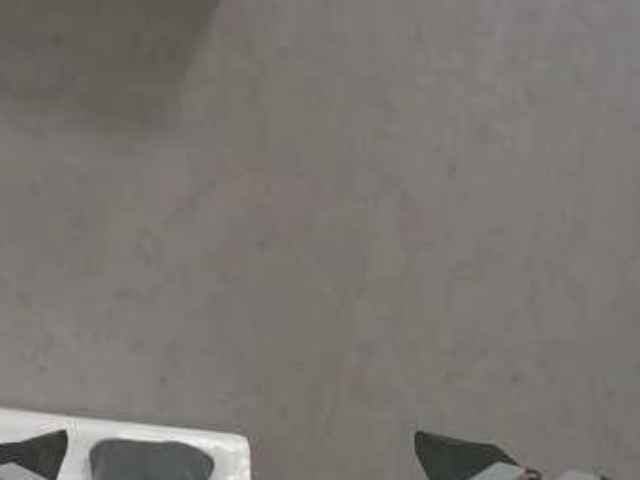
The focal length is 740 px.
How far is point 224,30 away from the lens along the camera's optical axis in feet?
1.844

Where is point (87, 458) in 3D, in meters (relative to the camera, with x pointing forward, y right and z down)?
(0.559, -0.186, 0.176)

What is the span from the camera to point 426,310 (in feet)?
2.171

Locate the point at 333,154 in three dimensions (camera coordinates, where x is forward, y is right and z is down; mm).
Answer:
(608, 9, -69)

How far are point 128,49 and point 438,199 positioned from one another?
11.23 inches

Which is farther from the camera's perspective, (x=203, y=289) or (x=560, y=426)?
(x=560, y=426)

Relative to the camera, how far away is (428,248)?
651 millimetres

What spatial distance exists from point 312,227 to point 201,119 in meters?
0.129

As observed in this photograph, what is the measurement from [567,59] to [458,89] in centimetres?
10.1

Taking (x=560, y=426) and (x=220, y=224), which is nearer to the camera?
(x=220, y=224)

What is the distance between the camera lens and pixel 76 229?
553mm

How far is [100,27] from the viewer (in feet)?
1.744

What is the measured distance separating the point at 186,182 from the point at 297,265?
11.7 centimetres

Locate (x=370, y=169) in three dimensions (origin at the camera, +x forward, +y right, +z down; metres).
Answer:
(0.621, 0.040, -0.058)

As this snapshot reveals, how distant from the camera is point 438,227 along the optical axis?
0.649m

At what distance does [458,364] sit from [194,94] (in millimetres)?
338

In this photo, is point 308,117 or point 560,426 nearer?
point 308,117

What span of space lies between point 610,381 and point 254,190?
1.297 ft

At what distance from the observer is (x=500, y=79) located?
2.105 ft

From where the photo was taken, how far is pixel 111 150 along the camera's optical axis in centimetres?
55.1

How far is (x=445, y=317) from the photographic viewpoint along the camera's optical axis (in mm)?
669
